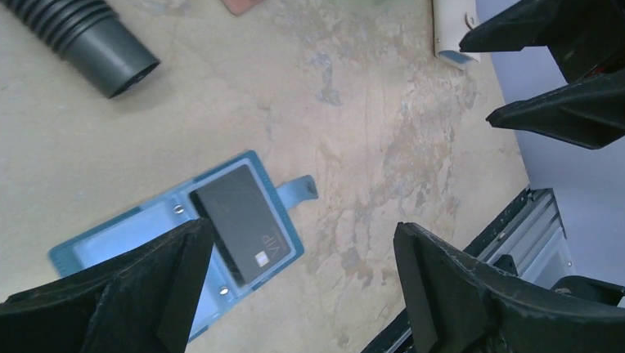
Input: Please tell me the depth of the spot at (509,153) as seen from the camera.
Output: Roughly 56.3 centimeters from the viewpoint.
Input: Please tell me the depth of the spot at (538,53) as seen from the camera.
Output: Roughly 54.8 centimeters from the viewpoint.
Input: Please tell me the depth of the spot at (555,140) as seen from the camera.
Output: Roughly 58.5 centimeters from the viewpoint.
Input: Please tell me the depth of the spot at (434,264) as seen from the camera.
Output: Roughly 10.0 centimeters from the viewpoint.
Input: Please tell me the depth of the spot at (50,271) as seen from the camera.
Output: Roughly 22.2 centimeters from the viewpoint.
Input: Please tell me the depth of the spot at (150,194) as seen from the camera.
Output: Roughly 25.8 centimeters from the viewpoint.
